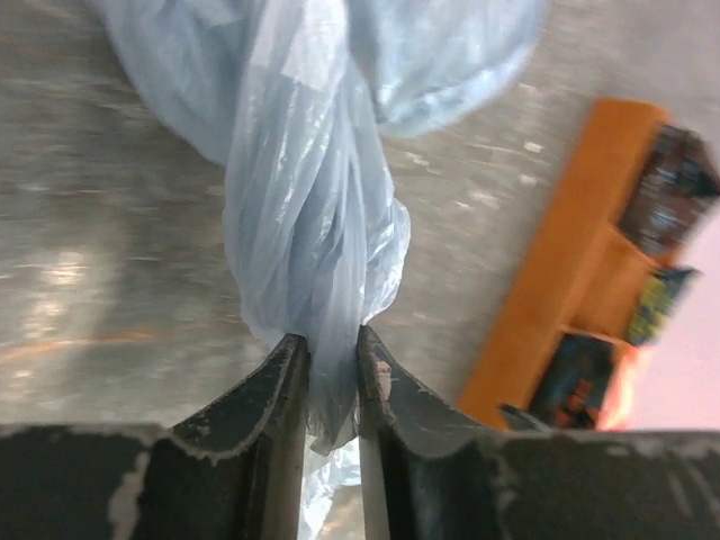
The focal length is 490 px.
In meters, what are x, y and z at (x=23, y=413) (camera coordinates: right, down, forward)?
(-0.121, 0.052, 0.167)

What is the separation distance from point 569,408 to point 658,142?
219mm

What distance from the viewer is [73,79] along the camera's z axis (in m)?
0.142

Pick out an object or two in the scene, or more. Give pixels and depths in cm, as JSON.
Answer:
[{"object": "bag", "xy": [313, 180], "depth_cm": 13.2}]

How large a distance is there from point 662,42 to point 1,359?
0.519 meters

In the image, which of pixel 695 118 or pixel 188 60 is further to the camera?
pixel 695 118

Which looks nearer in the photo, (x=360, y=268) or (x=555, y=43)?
(x=360, y=268)

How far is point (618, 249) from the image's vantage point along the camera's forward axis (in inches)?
16.51

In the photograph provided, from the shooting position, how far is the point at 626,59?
393 mm

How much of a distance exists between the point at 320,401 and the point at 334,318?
0.073 feet

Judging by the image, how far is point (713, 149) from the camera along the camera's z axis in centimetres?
68.0

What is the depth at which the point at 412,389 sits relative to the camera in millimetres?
92

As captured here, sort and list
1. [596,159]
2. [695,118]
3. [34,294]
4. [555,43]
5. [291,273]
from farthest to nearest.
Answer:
[695,118] > [596,159] > [555,43] > [34,294] > [291,273]

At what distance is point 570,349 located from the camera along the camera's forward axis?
373 mm

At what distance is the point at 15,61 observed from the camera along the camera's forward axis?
13.1 centimetres

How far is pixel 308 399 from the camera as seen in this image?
127 millimetres

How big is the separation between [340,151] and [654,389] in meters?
0.856

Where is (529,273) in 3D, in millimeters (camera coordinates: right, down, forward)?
(133, 3, 389)
